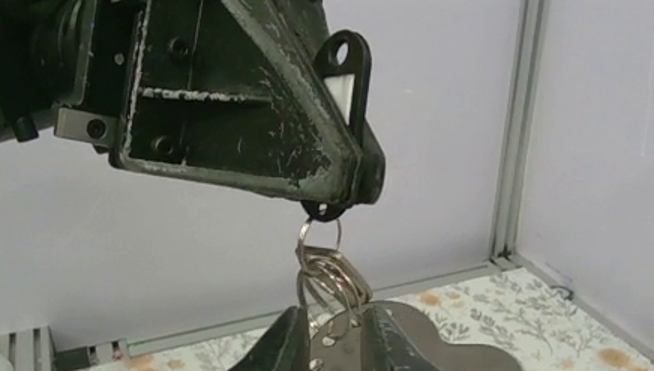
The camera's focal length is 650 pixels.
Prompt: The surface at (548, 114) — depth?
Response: The camera is 97.3 cm from the surface at (548, 114).

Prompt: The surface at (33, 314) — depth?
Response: The camera is 85.4 cm from the surface at (33, 314).

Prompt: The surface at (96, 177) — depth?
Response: The camera is 82.1 cm from the surface at (96, 177).

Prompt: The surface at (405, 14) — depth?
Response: The camera is 89.7 cm from the surface at (405, 14).

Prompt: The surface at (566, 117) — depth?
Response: The camera is 94.2 cm from the surface at (566, 117).

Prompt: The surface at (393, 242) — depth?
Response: The camera is 103.5 cm from the surface at (393, 242).

